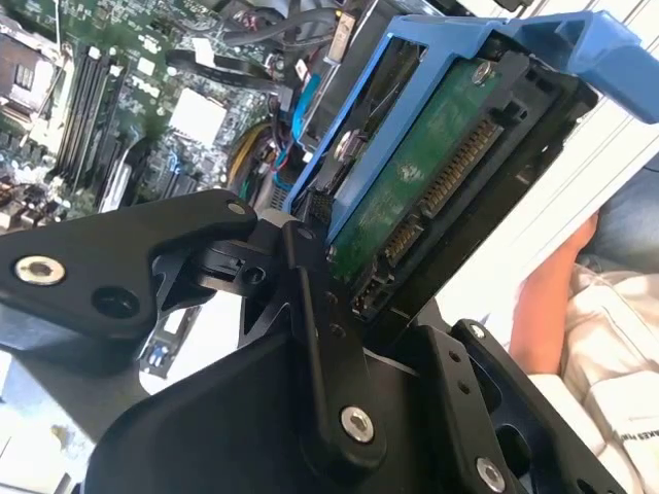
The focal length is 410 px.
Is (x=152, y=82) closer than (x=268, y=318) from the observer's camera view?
No

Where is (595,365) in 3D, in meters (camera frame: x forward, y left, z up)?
(0.607, -0.402, -0.180)

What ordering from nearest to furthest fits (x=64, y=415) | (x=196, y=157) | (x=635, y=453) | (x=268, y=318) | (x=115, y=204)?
1. (x=64, y=415)
2. (x=268, y=318)
3. (x=115, y=204)
4. (x=196, y=157)
5. (x=635, y=453)

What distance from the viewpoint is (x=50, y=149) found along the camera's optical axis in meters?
0.413

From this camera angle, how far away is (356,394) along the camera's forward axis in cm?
7.0

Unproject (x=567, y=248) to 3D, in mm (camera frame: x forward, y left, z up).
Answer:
(703, -416, -4)

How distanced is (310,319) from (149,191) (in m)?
0.417

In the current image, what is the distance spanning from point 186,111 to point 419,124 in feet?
1.115

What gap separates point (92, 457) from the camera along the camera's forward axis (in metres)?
0.050

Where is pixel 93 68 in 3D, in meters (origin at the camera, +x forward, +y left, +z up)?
(0.362, 0.212, 0.160)

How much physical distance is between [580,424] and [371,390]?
666 millimetres

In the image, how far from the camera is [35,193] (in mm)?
434

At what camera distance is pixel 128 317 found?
0.065 meters

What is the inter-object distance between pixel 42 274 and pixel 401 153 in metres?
0.089

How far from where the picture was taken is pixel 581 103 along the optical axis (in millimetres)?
79

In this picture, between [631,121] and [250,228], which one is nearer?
[250,228]

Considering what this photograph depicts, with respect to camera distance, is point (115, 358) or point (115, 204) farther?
point (115, 204)

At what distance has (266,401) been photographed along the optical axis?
0.068 m

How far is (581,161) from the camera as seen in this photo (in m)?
0.449

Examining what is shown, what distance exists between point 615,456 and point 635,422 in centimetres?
5.4

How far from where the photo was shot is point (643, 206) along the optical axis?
2.334ft

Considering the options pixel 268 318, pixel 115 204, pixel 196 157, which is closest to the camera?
pixel 268 318

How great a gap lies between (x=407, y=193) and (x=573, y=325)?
2.351ft
